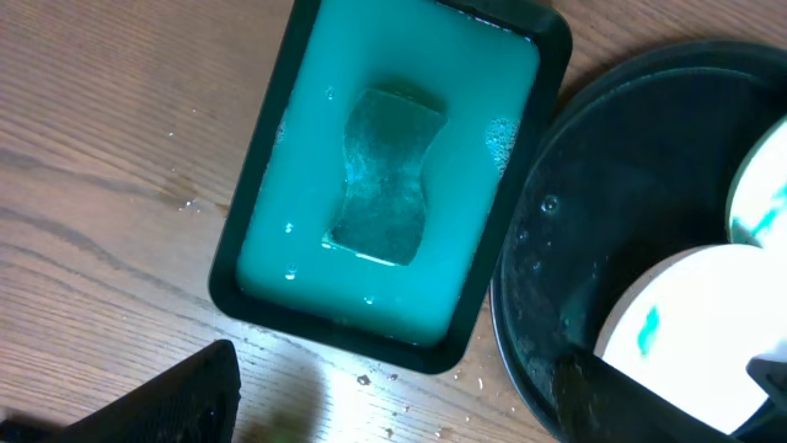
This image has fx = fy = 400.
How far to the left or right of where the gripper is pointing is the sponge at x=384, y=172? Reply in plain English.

Close to 0.8 cm left.

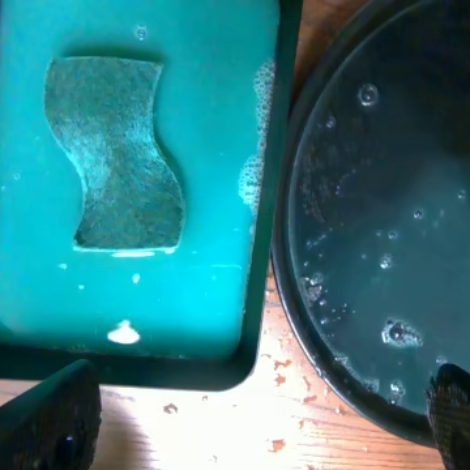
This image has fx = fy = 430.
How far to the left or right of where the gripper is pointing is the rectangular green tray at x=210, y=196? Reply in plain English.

Close to 3.6 cm left.

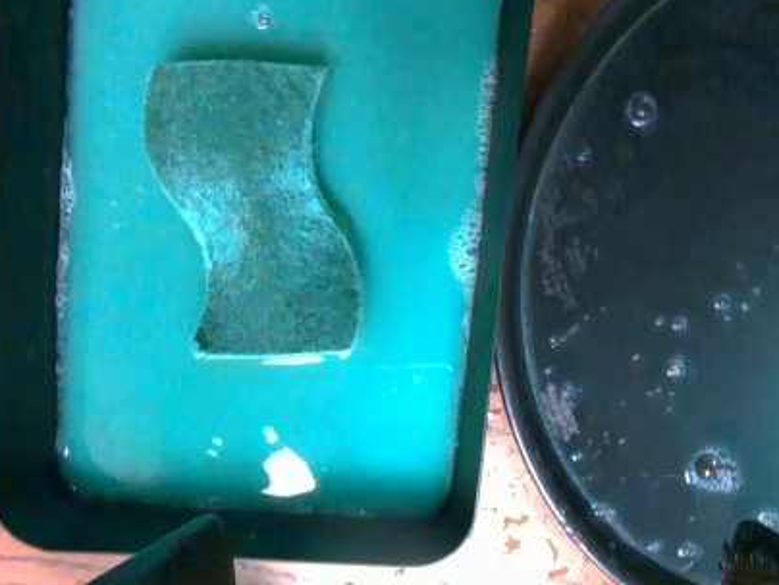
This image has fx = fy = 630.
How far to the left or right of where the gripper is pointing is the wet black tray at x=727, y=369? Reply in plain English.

Close to 12.1 cm right.

